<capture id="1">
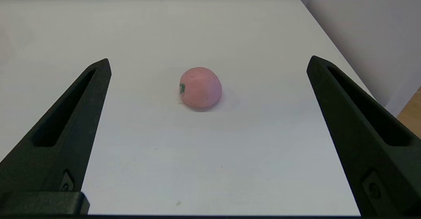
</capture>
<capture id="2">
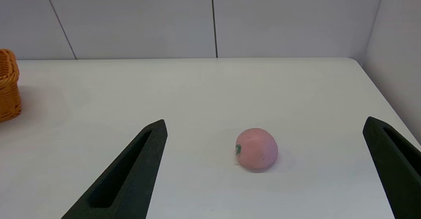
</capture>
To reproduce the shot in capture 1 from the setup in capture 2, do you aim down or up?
down

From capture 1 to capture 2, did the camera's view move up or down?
up

